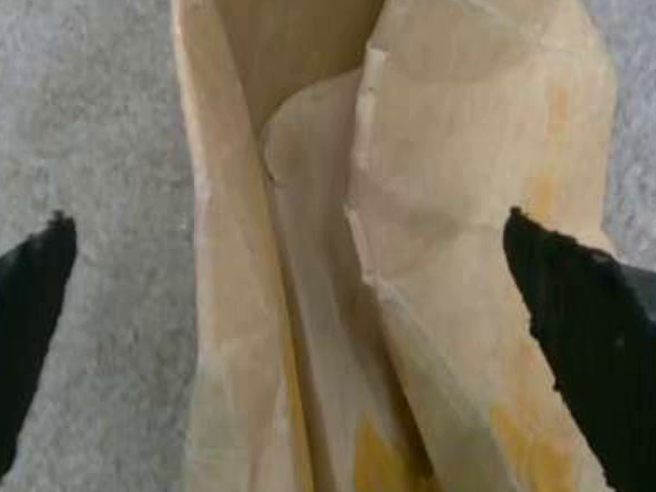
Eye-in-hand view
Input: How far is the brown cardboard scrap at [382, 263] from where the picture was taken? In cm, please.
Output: 12.5 cm
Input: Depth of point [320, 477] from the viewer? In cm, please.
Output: 13.2 cm
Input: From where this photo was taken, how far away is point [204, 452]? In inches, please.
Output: 3.3 in
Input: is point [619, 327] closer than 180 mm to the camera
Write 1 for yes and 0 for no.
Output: 1
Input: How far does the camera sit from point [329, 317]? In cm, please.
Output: 14.0 cm
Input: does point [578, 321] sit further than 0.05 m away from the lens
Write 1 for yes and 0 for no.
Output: 1
